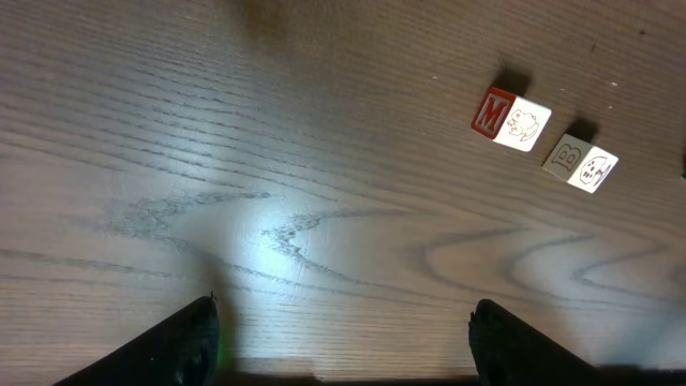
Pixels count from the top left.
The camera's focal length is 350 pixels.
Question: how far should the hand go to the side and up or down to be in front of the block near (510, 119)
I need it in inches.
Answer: 4.0 right, 0.8 up

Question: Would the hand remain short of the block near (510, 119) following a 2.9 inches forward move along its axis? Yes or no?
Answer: Yes

